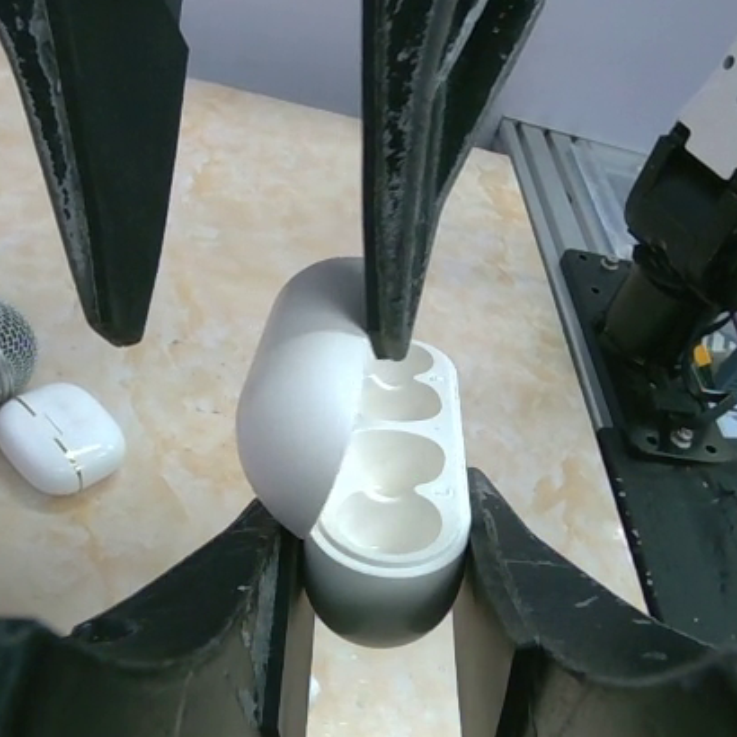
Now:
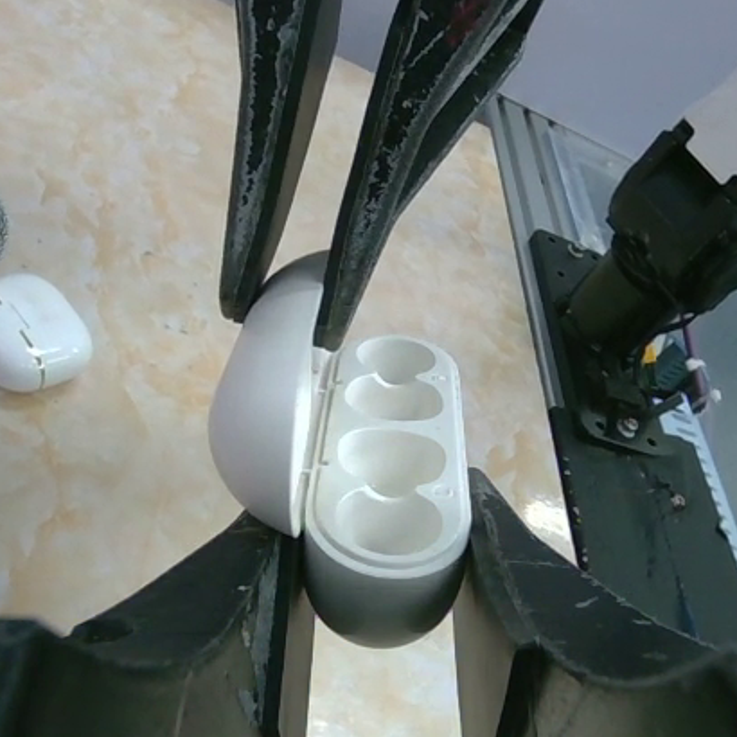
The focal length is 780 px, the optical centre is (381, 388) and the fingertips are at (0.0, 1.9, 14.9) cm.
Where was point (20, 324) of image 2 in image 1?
[54, 432]
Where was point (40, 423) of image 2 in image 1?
[84, 521]
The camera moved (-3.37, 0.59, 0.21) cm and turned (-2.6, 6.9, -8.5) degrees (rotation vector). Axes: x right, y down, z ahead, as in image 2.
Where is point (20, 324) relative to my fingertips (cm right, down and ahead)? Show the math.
Same point in image 1: (54, 432)
Lens distortion: small
With the camera's turn undone = (54, 432) rotated by (2.6, -6.9, 8.5) degrees = (-63, 339)
Parallax in x = -63 - 20 = -83 px
Pixels from centre = -63 - 381 = -444 px
Depth = (focal length * move right - pixels from centre * move ahead) / parallax = (780 * (-3.37) - (-444) * 0.21) / (-83) = (-2628.6 - (-93.24)) / (-83) = -2535.36 / (-83) = 30.5 cm
Right of the camera = (x - centre x) * depth / focal length = (20 - 381) * 30.5 / 780 = -14.1 cm
Down from the camera = (y - centre y) * depth / focal length = (324 - 388) * 30.5 / 780 = -2.5 cm
From the fingertips = (right, down, depth) - fingertips = (-14.1, -2.5, 30.5) - (0.0, 1.9, 14.9) = (-14.1, -4.4, 15.6) cm
Between the fingers? no
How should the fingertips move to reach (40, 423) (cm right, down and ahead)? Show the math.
Same point in image 1: (84, 521)
Lens distortion: small
With the camera's turn undone = (84, 521) rotated by (2.6, -6.9, 8.5) degrees = (-42, 437)
Parallax in x = -42 - 40 = -82 px
Pixels from centre = -42 - 381 = -423 px
Depth = (focal length * move right - pixels from centre * move ahead) / parallax = (780 * (-3.37) - (-423) * 0.21) / (-82) = (-2628.6 - (-88.83)) / (-82) = -2539.77 / (-82) = 31.0 cm
Right of the camera = (x - centre x) * depth / focal length = (40 - 381) * 31.0 / 780 = -13.6 cm
Down from the camera = (y - centre y) * depth / focal length = (423 - 388) * 31.0 / 780 = 1.4 cm
From the fingertips = (right, down, depth) - fingertips = (-13.6, 1.4, 31.0) - (0.0, 1.9, 14.9) = (-13.6, -0.5, 16.1) cm
Between the fingers? no
